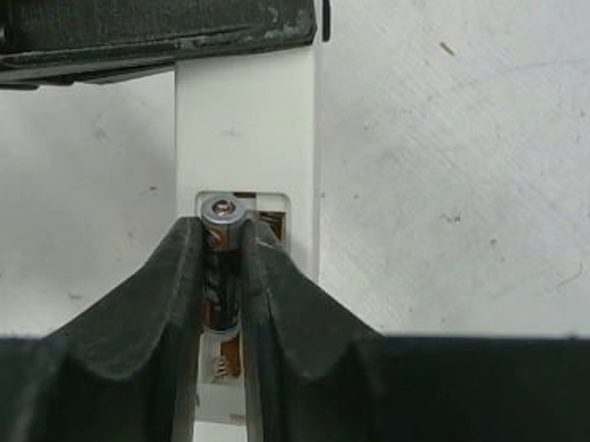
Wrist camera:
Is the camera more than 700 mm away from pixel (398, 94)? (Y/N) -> N
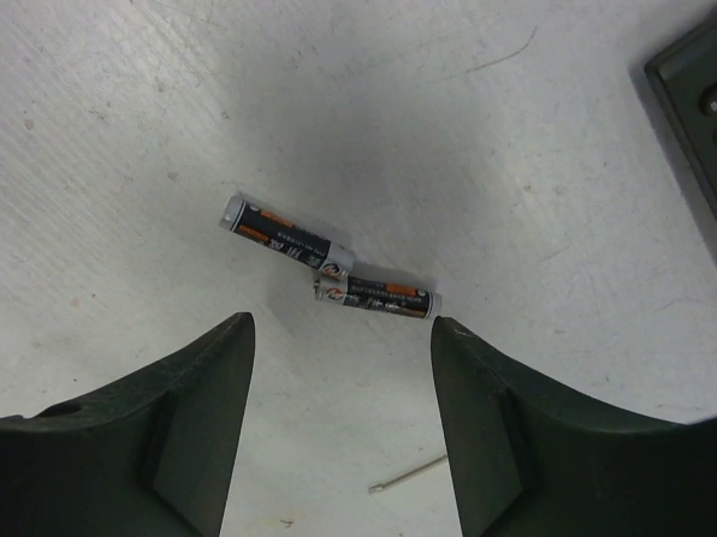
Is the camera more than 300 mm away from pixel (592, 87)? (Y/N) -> N
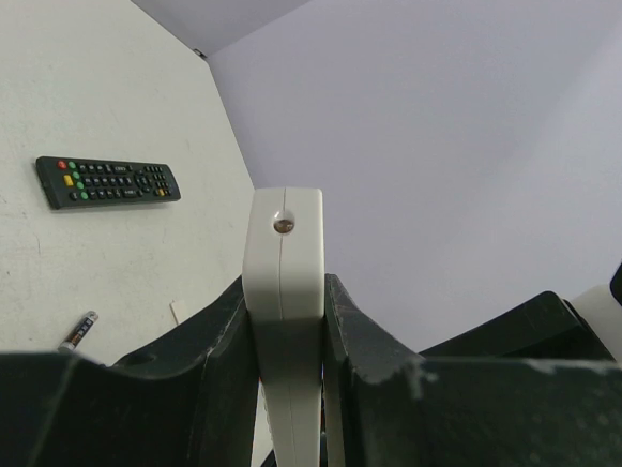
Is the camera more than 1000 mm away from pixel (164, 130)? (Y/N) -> N
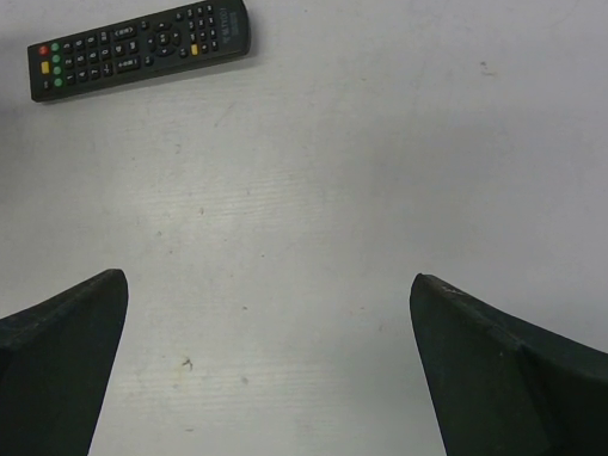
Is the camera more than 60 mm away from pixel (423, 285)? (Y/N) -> Y
